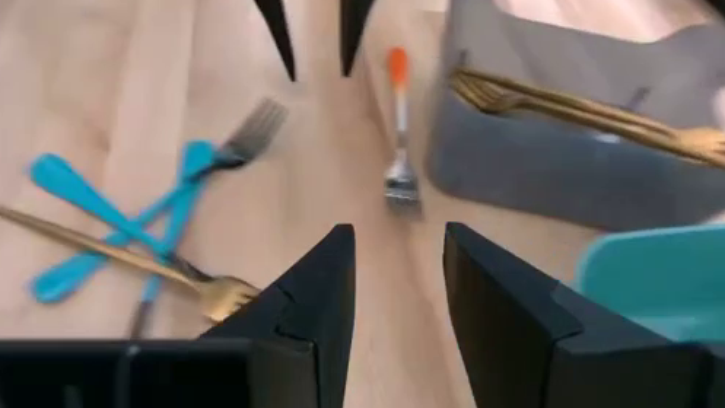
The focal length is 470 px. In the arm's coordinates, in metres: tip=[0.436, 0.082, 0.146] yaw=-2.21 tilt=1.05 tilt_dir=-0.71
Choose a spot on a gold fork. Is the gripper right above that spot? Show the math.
Gold fork: pixel (115, 252)
Going straight down, the gripper lands at: (345, 400)
Gap right in the image ≈ -0.127 m
Gap up in the image ≈ 0.068 m
Image right, in the arm's axes = (cos(yaw), sin(yaw)) = (cos(-2.21), sin(-2.21)) = (-0.597, -0.803)
Image up, in the arm's axes = (-sin(yaw), cos(yaw)) = (0.803, -0.597)
Move = gap right · image right + gap up · image up = -0.127 · (-0.597, -0.803) + 0.068 · (0.803, -0.597) = (0.130, 0.061) m
New position = tip + move = (0.436, 0.082) + (0.130, 0.061) = (0.566, 0.143) m
Length of the move = √(0.130² + 0.061²) = 0.144 m
Lined up (within 0.02 m)? 0.144 ≥ 0.02, so no
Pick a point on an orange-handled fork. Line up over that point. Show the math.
Orange-handled fork: pixel (397, 127)
Going straight down, the gripper lands at: (345, 400)
Gap right in the image ≈ 0.034 m
Gap up in the image ≈ 0.181 m
Image right, in the arm's axes = (cos(yaw), sin(yaw)) = (cos(-2.21), sin(-2.21)) = (-0.597, -0.803)
Image up, in the arm's axes = (-sin(yaw), cos(yaw)) = (0.803, -0.597)
Move = gap right · image right + gap up · image up = 0.034 · (-0.597, -0.803) + 0.181 · (0.803, -0.597) = (0.125, -0.135) m
New position = tip + move = (0.436, 0.082) + (0.125, -0.135) = (0.561, -0.053) m
Length of the move = √(0.125² + (-0.135)²) = 0.184 m
Lined up already (within 0.02 m)? 0.184 ≥ 0.02, so no
